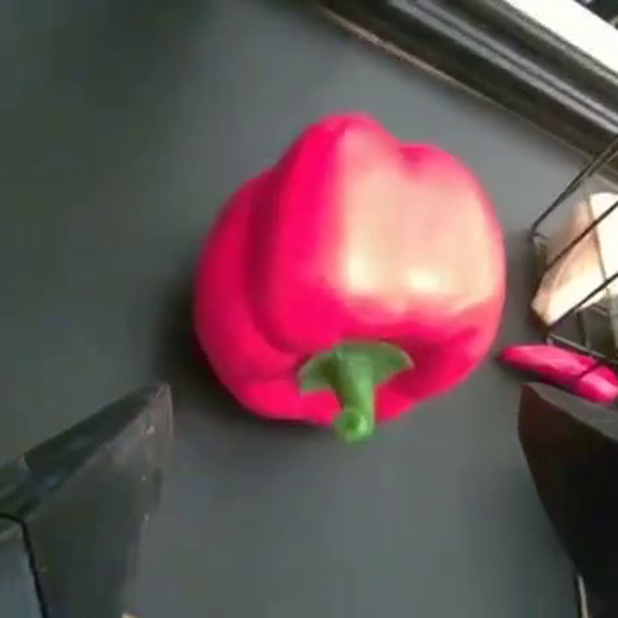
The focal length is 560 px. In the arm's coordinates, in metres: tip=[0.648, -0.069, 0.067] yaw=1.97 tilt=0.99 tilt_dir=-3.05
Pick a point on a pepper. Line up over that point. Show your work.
Pepper: at (351, 277)
Going straight down, the gripper lands at: (237, 484)
Gap right in the image ≈ -0.001 m
Gap up in the image ≈ 0.026 m
Image right, in the arm's axes = (cos(yaw), sin(yaw)) = (cos(1.97), sin(1.97)) = (-0.389, 0.921)
Image up, in the arm's axes = (-sin(yaw), cos(yaw)) = (-0.921, -0.389)
Move = gap right × image right + gap up × image up = -0.001 × (-0.389, 0.921) + 0.026 × (-0.921, -0.389) = (-0.024, -0.011) m
Target = tip + move = (0.648, -0.069) + (-0.024, -0.011) = (0.624, -0.080) m
Length of the move = √((-0.024)² + (-0.011)²) = 0.026 m
Lined up to begin with (within 0.02 m)? 0.026 ≥ 0.02, so no
